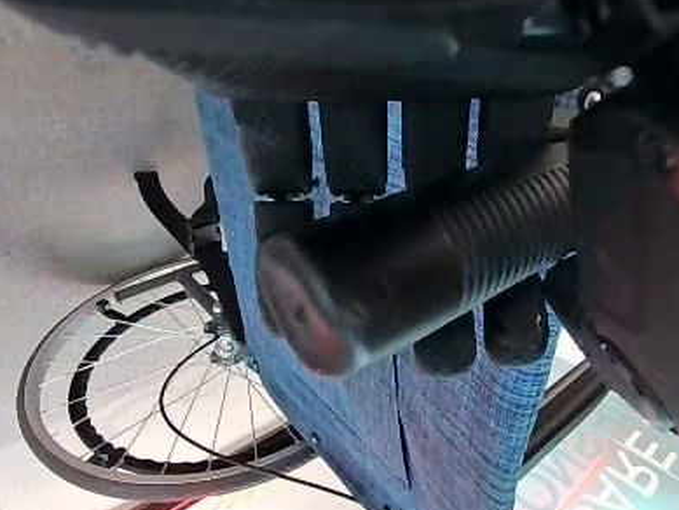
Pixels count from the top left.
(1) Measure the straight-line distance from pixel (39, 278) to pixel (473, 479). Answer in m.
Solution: approx. 0.801 meters
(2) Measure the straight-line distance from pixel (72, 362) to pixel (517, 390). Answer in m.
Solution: approx. 0.766 meters
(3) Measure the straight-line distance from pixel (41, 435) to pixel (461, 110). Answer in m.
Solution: approx. 0.721 meters
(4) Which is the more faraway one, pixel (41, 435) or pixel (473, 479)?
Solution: pixel (41, 435)
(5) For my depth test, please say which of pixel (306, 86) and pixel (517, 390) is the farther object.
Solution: pixel (517, 390)
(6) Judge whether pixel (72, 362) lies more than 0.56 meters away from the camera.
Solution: yes
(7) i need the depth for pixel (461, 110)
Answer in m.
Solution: approx. 0.091 meters
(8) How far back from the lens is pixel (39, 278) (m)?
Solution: approx. 0.868 meters
